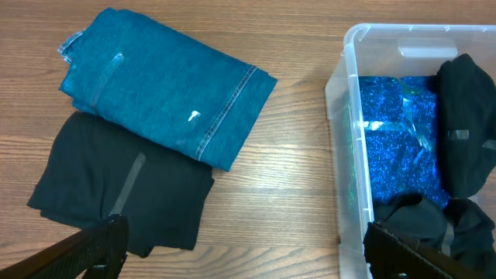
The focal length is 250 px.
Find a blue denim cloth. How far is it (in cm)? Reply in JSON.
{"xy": [149, 80], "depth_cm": 37.9}
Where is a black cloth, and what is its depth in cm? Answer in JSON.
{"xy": [97, 149], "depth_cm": 37.0}
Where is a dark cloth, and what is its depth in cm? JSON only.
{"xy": [412, 215], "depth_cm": 32.9}
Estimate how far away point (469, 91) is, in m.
0.349
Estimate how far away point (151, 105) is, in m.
0.376
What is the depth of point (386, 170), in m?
0.364
